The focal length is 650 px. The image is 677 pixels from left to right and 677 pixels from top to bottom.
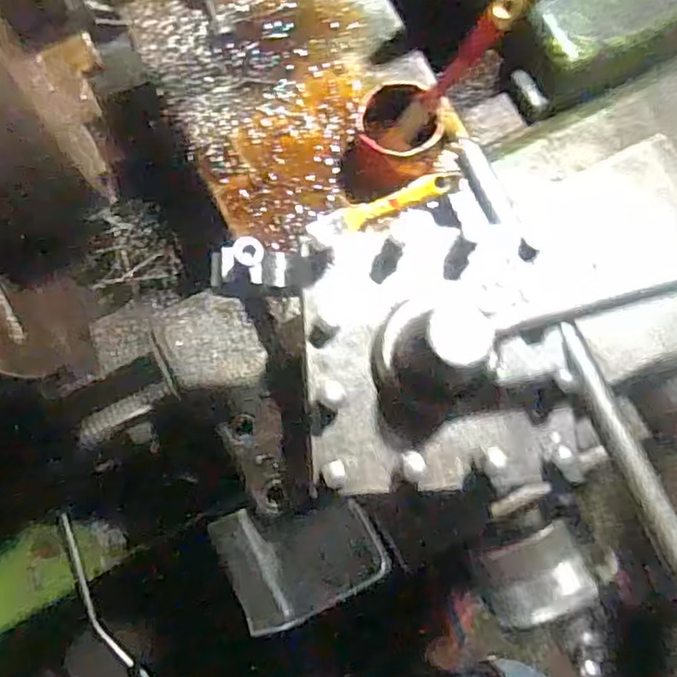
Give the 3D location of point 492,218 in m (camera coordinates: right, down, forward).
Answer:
(0.107, -0.084, 0.444)

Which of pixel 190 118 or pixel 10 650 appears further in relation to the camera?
pixel 10 650

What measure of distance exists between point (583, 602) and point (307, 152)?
15.92 inches

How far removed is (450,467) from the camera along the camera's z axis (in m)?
0.333

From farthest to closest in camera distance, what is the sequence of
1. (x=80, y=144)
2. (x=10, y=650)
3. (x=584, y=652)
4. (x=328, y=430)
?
(x=10, y=650), (x=584, y=652), (x=80, y=144), (x=328, y=430)

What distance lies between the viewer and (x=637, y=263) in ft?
1.469

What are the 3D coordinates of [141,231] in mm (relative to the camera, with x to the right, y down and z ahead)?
(-201, -111, 657)

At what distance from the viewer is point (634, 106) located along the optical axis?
58.9 cm

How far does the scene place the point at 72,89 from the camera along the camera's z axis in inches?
15.64

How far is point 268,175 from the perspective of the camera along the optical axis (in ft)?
1.718

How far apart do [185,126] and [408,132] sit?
0.184 meters

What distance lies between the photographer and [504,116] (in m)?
0.630

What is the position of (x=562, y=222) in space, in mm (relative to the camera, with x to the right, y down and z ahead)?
(169, -88, 482)

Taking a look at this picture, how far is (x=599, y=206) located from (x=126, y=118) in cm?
44.2

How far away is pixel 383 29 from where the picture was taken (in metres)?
0.539

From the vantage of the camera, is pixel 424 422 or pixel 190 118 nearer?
pixel 424 422

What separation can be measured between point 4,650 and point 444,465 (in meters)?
1.346

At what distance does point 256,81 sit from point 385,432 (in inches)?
13.56

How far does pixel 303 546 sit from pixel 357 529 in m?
0.048

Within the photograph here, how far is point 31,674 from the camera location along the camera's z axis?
133.7 centimetres

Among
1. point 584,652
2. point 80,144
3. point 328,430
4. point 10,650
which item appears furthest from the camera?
point 10,650

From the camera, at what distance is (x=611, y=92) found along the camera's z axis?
2.002 ft

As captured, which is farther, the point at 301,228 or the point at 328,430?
the point at 301,228
